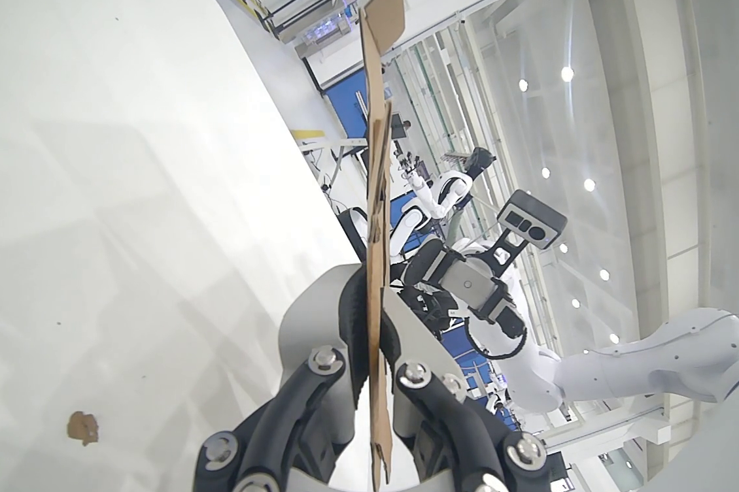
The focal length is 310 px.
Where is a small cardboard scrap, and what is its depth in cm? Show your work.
Pixel: (84, 427)
Endpoints: (82, 411), (82, 445)
Size in pixels = 445 − 411 = 34 px
Actual size ≈ 1.3 cm
Depth = focal length × actual size / size in pixels = 310 × 1.3 / 34 = 11.9 cm
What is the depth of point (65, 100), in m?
0.16
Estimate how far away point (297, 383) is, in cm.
8.4
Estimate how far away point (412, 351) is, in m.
0.10
